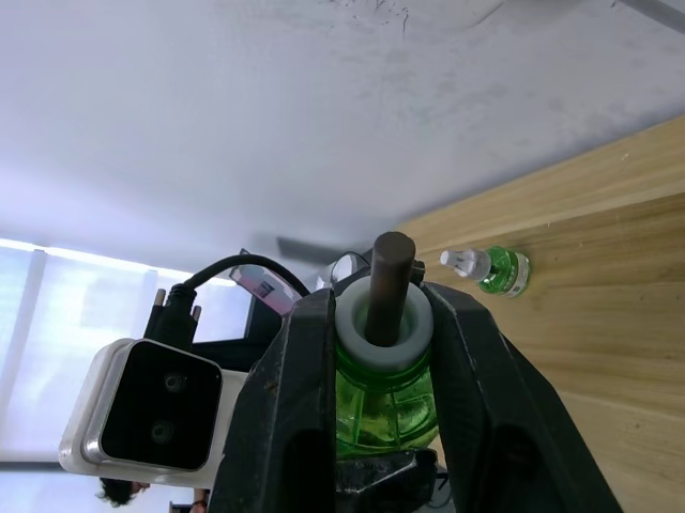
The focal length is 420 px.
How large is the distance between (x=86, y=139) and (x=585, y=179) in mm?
608

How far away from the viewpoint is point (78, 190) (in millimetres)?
798

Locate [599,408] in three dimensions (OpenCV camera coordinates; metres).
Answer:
(0.193, 0.118, 0.313)

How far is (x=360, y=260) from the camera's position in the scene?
0.94m

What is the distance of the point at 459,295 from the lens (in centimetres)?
9.1

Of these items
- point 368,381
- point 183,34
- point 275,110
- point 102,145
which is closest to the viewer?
point 368,381

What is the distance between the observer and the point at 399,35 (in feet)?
1.01

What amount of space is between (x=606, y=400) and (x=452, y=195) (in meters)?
0.34

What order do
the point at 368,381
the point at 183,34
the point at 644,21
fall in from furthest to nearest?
the point at 183,34
the point at 644,21
the point at 368,381

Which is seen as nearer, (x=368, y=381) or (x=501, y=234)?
(x=368, y=381)

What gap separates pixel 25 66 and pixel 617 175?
0.56 meters

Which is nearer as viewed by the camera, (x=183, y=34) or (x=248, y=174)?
(x=183, y=34)

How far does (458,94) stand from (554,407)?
352mm

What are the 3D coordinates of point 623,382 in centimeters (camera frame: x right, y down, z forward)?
(20.3, 9.4, 30.1)

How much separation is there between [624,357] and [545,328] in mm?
76

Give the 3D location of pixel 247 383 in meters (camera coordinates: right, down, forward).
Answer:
(-0.016, 0.021, 0.069)

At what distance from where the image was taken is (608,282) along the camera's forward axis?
0.33m

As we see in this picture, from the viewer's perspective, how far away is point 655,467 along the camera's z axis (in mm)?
273

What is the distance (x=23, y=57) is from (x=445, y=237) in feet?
1.64

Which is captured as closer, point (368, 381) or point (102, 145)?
point (368, 381)

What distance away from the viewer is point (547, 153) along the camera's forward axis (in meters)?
0.44

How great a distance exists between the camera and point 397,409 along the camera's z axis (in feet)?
0.32

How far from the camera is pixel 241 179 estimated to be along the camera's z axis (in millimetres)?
643
